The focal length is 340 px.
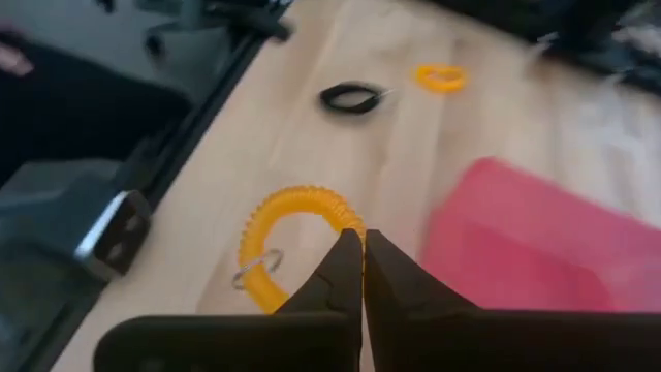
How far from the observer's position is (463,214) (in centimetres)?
28.4

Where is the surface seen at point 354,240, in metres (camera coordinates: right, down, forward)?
(0.008, 0.015, 0.096)

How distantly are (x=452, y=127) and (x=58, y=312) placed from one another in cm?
34.1

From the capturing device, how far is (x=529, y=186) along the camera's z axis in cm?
23.6

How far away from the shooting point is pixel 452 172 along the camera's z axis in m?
0.306

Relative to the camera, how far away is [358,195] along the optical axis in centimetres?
27.3

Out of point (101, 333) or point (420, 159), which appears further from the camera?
point (420, 159)

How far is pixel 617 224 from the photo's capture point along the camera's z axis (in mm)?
243

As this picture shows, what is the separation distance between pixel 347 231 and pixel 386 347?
3.9 centimetres

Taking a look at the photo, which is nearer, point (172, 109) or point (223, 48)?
point (172, 109)

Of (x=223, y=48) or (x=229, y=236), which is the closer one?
(x=229, y=236)

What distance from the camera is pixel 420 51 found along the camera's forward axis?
0.379 meters

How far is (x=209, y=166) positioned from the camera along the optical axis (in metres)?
0.255

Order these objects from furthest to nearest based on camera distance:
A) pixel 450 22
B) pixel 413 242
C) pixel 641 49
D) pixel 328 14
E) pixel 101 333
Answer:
pixel 641 49
pixel 450 22
pixel 328 14
pixel 413 242
pixel 101 333

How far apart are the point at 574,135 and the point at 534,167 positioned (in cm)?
8.7

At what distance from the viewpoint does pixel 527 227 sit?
0.273m

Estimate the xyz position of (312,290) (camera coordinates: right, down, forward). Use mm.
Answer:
(-3, 20, 66)

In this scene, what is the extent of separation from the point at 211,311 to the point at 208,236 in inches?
1.98

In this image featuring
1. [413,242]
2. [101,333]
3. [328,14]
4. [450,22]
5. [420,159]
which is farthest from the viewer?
[450,22]

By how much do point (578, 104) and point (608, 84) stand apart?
8.2 cm

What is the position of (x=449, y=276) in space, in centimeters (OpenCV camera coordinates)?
(9.4, 6.8, 25.6)

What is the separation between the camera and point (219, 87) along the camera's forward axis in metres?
0.294

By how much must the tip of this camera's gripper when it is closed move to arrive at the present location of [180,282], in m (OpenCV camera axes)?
(-0.105, 0.042, 0.104)

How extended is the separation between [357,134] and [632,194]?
29.9 centimetres

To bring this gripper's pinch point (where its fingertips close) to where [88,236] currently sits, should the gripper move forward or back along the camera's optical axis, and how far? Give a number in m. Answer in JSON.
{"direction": "forward", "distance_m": 0.057}

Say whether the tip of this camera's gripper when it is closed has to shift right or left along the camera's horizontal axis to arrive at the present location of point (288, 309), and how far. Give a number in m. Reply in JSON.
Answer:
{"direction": "left", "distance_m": 0.017}

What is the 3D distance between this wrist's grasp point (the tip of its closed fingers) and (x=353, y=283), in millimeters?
40
